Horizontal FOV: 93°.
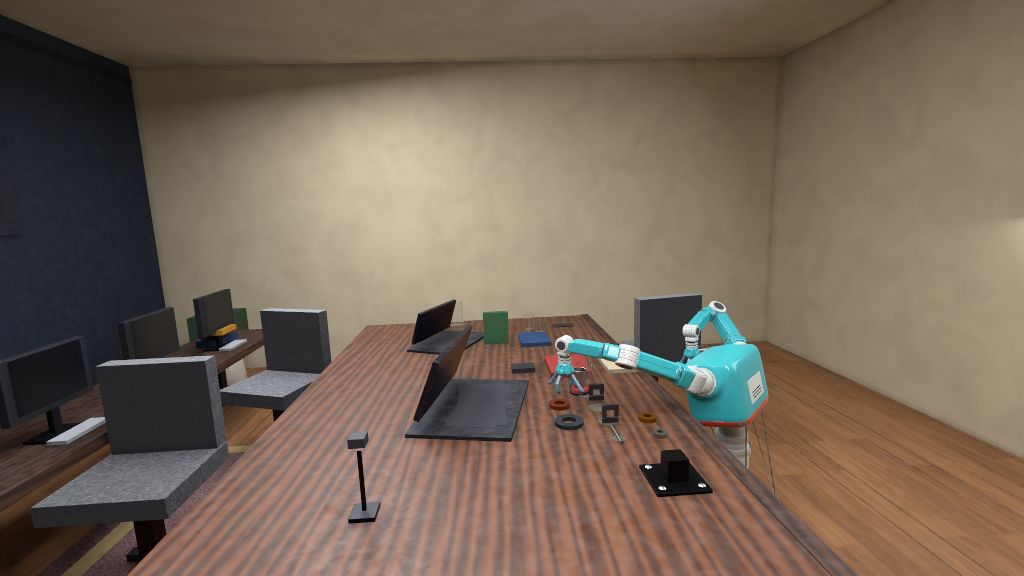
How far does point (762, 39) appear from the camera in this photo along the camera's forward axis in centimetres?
469.5

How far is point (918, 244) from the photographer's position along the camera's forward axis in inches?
146.69

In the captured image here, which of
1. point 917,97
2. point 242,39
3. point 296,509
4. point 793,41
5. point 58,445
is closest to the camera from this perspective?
point 296,509

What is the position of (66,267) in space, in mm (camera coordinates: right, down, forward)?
(-3704, -170, 4028)

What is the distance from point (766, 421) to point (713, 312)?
5.176ft

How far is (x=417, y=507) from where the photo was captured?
1514mm

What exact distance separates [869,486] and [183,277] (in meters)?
6.250

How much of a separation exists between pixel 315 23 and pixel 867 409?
5.400 meters

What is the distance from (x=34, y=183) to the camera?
3.771m

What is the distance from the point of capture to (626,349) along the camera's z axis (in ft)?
6.737

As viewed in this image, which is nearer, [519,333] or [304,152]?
[519,333]

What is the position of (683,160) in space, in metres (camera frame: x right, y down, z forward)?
(1.907, -1.417, 5.386)

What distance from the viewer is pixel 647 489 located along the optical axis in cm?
156.8

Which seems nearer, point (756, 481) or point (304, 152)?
point (756, 481)

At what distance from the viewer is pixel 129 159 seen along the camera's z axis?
481.4cm

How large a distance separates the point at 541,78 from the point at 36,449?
485.2 centimetres

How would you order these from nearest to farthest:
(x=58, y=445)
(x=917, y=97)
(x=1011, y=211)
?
(x=58, y=445) → (x=1011, y=211) → (x=917, y=97)

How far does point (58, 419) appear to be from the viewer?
234.6 cm

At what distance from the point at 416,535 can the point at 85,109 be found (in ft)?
16.747

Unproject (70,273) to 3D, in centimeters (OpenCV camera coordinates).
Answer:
(-370.4, -12.2, 406.4)

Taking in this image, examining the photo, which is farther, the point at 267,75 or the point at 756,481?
the point at 267,75

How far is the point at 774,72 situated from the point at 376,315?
5138 millimetres

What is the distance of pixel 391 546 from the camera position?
4.402 feet
